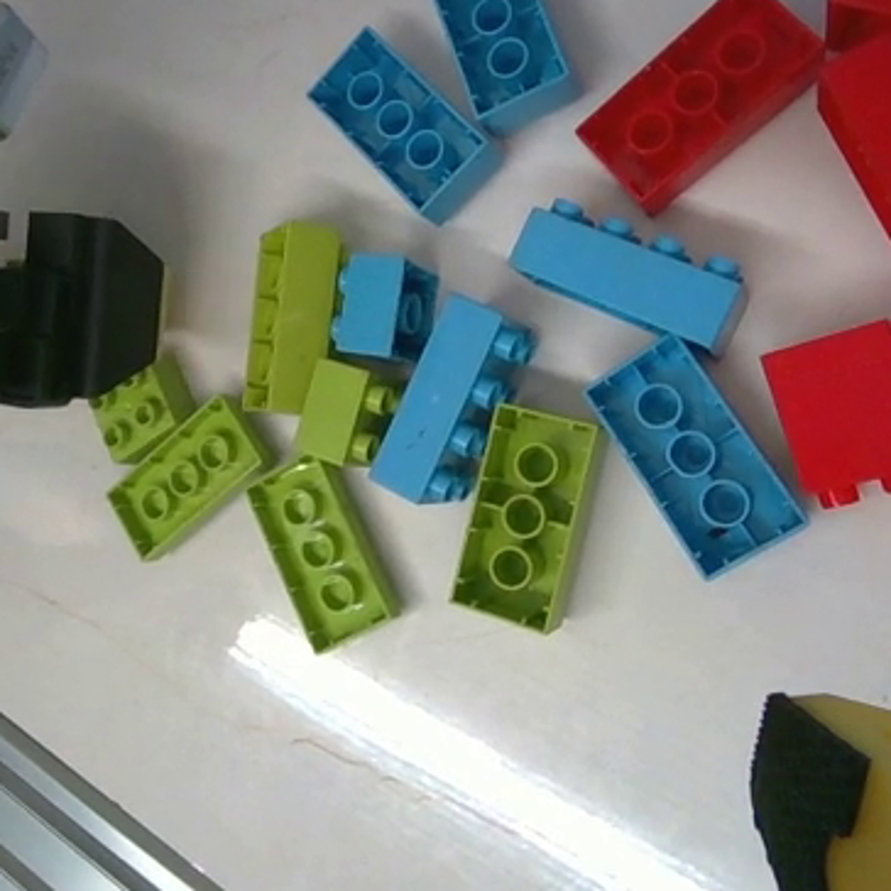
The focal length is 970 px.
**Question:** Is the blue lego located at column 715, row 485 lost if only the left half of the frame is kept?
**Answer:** yes

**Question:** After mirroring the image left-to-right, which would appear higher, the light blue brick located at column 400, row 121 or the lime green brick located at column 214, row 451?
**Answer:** the light blue brick

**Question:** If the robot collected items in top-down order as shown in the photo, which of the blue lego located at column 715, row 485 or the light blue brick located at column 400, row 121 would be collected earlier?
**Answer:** the light blue brick

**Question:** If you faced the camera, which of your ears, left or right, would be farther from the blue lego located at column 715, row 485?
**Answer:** right

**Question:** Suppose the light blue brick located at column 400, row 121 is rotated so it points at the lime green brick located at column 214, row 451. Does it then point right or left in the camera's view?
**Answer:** left

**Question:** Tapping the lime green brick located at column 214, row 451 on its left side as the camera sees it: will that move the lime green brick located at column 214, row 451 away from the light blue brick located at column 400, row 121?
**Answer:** no

